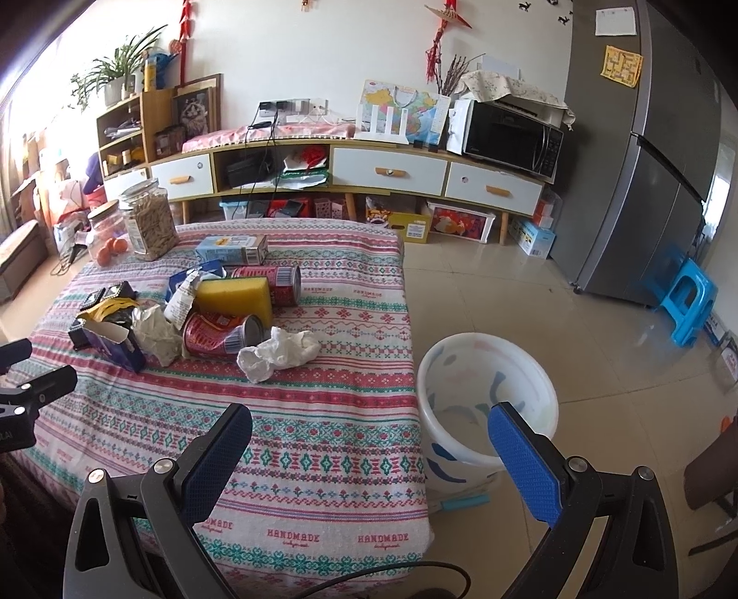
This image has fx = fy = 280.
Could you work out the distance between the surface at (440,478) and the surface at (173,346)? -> Approx. 0.373 metres
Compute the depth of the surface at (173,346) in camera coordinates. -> Approx. 0.274 metres
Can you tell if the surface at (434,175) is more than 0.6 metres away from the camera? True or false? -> True
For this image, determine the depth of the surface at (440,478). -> Approx. 0.331 metres
